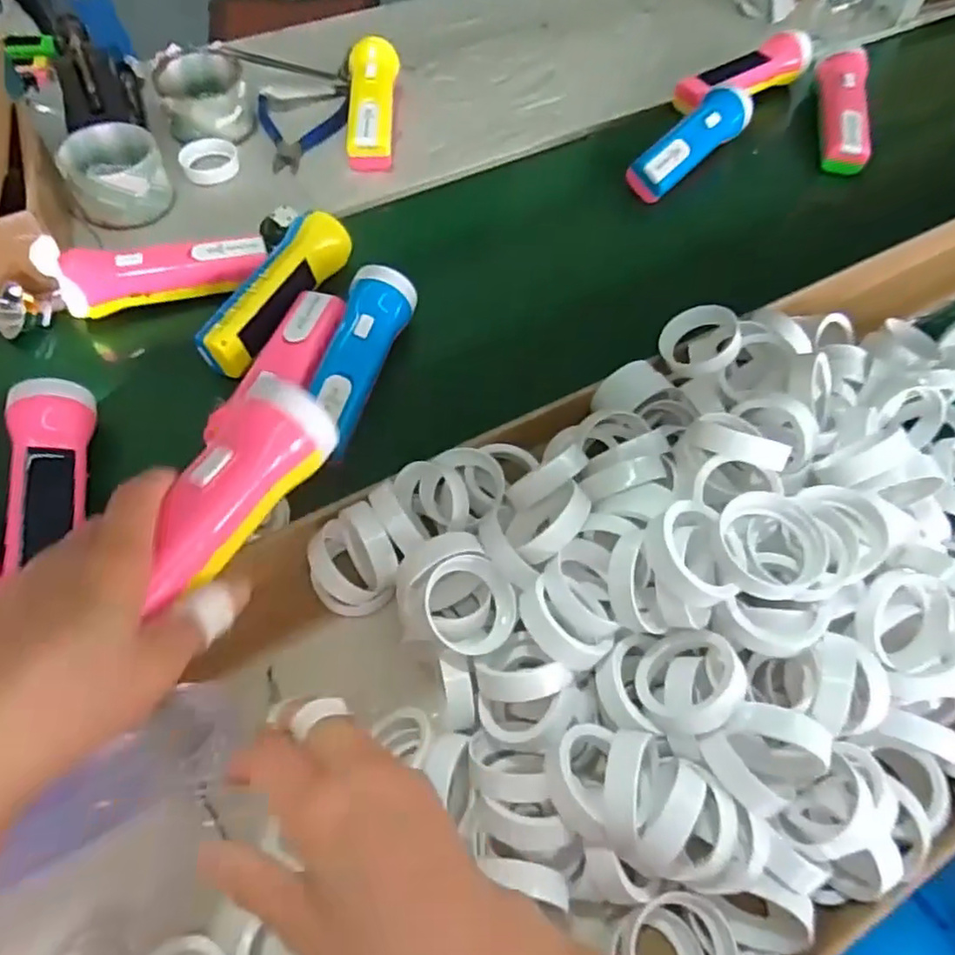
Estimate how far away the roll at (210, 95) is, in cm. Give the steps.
Opposite edges: (154, 91), (248, 91)
Actual size ≈ 9.2 cm
Apparent size = 248 − 154 = 94 px
Focal length ≈ 670 px
Depth = focal length × actual size / apparent size = 670 × 9.2 / 94 = 65.6 cm
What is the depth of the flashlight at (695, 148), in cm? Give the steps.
Opposite edges: (634, 194), (747, 92)
Actual size ≈ 15.3 cm
Apparent size = √((747 − 634)² + (194 − 92)²) = 152 px
Depth = focal length × actual size / apparent size = 670 × 15.3 / 152 = 67.4 cm
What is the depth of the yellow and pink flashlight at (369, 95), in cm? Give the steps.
Opposite edges: (374, 35), (371, 172)
Actual size ≈ 13.9 cm
Apparent size = √((374 − 371)² + (172 − 35)²) = 137 px
Depth = focal length × actual size / apparent size = 670 × 13.9 / 137 = 68.0 cm
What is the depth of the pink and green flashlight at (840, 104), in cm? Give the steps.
Opposite edges: (841, 51), (846, 175)
Actual size ≈ 13.3 cm
Apparent size = √((846 − 841)² + (175 − 51)²) = 124 px
Depth = focal length × actual size / apparent size = 670 × 13.3 / 124 = 71.9 cm
